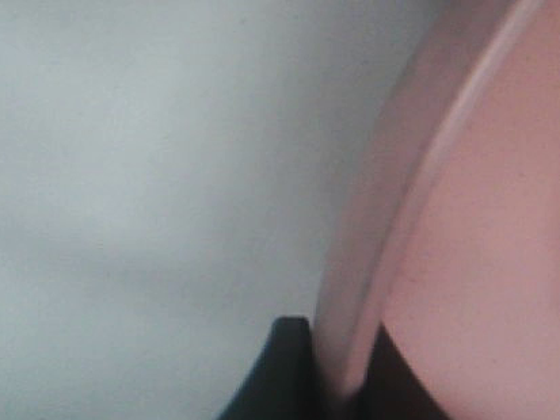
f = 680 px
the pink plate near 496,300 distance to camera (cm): 12.2
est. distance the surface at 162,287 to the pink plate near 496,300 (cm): 11.7
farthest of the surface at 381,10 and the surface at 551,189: surface at 381,10
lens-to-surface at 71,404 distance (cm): 21.2
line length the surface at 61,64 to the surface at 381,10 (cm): 9.5
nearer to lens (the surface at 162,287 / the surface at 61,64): surface at 61,64
